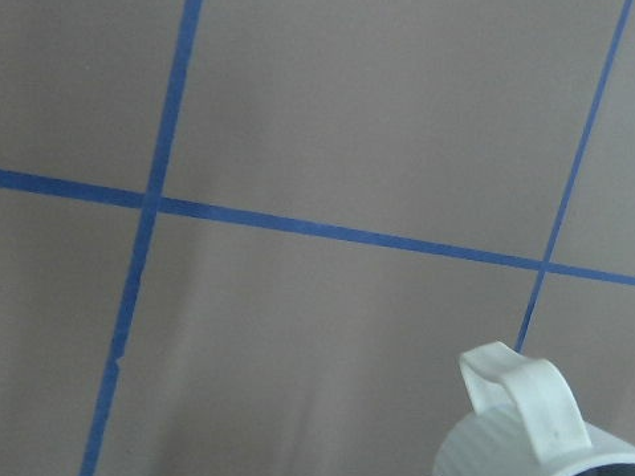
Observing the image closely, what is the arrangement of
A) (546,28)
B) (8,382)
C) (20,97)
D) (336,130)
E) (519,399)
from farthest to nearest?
(546,28) → (336,130) → (8,382) → (20,97) → (519,399)

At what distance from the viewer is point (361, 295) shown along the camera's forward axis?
476mm

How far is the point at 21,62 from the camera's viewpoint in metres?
0.315

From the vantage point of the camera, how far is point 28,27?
313 mm

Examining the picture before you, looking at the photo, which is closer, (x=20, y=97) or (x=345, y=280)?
(x=20, y=97)

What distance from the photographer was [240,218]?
0.405 meters

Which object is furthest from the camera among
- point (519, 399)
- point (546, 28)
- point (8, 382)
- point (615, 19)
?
point (615, 19)

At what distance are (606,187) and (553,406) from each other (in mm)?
480

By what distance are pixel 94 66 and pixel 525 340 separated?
465mm

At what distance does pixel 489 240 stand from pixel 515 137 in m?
0.091

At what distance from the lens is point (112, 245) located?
0.363 m

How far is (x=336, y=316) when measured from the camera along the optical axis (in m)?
0.467

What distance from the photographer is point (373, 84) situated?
0.435 m

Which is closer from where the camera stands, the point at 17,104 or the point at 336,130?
the point at 17,104

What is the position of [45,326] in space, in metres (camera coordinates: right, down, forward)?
(-0.156, 0.051, 0.354)

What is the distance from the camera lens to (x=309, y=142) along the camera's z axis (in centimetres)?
41.9

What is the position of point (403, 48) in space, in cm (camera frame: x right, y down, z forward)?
(6.2, -13.6, 44.2)

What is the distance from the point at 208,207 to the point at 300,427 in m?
0.194

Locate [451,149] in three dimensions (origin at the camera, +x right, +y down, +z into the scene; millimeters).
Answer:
(106, -71, 490)

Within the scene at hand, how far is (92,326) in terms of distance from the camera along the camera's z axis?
1.208ft

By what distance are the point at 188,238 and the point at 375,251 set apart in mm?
153

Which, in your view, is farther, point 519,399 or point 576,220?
point 576,220

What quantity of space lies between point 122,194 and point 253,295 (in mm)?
115
